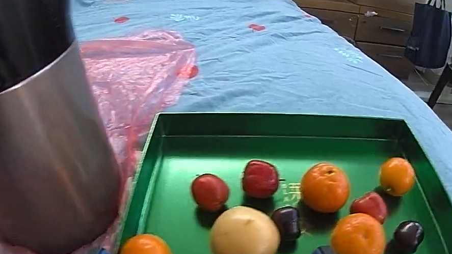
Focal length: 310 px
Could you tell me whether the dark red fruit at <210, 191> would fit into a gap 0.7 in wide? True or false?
false
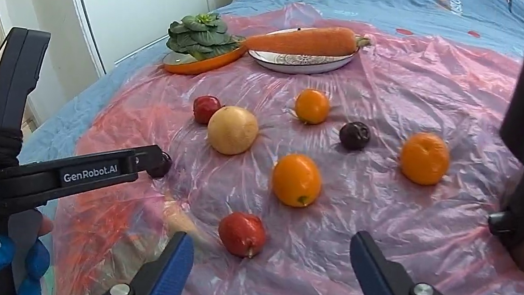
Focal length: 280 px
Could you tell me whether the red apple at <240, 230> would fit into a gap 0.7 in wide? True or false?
false
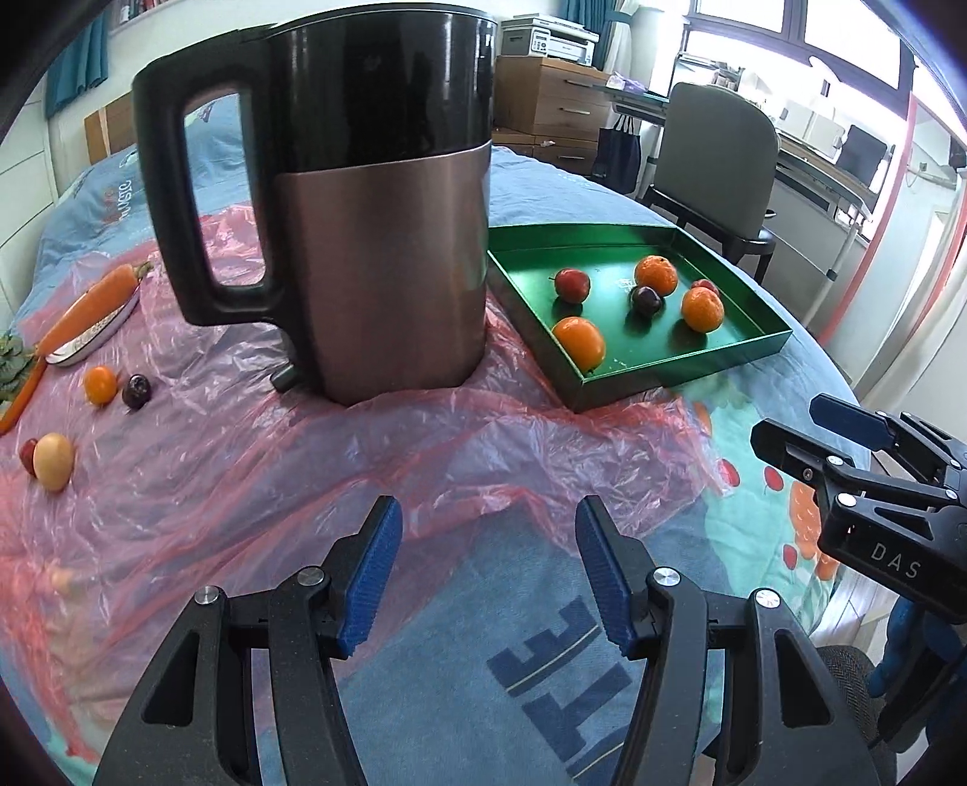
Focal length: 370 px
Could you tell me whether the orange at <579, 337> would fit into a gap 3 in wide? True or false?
true
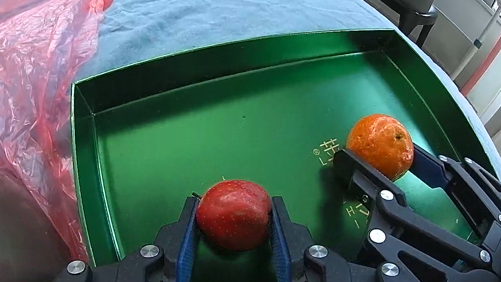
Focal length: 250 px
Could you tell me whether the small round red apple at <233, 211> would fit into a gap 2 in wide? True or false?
true
